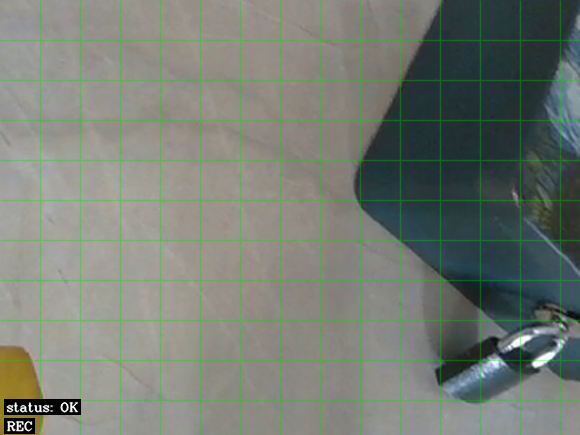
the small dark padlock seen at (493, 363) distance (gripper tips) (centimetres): 17.4
